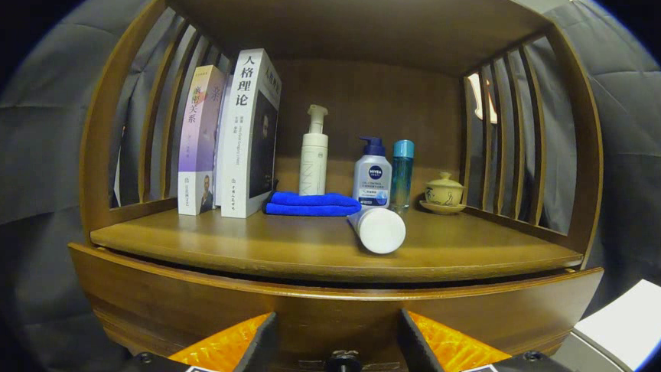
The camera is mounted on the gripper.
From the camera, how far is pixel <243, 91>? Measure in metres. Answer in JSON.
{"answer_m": 0.294}
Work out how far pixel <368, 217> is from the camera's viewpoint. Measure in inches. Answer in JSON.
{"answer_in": 7.3}
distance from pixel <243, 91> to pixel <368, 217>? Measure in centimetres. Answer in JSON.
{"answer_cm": 24.7}
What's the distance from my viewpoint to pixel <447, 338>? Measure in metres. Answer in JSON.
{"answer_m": 0.088}
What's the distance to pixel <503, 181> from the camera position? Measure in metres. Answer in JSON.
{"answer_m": 0.358}
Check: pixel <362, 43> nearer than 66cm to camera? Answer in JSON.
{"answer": true}
